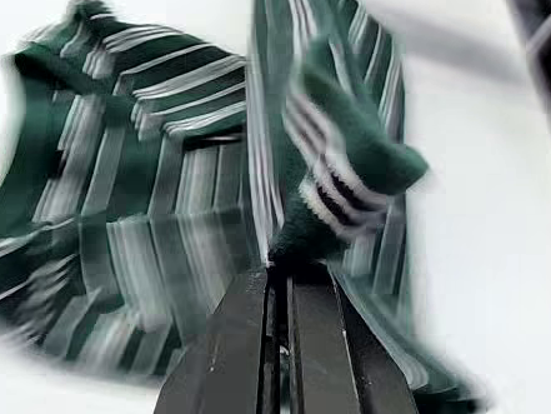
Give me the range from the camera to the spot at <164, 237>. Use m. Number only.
0.220
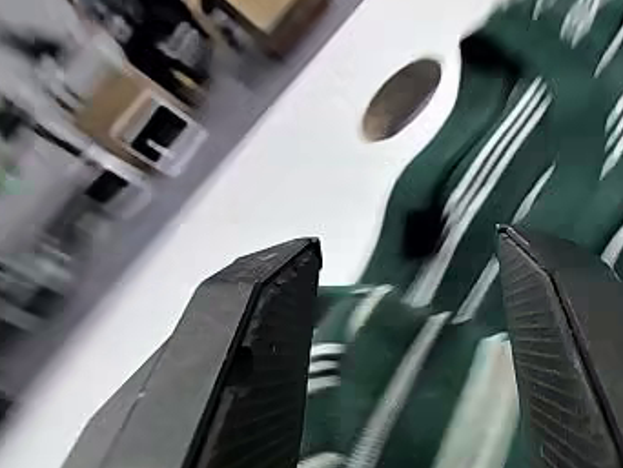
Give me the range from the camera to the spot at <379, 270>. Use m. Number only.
0.256
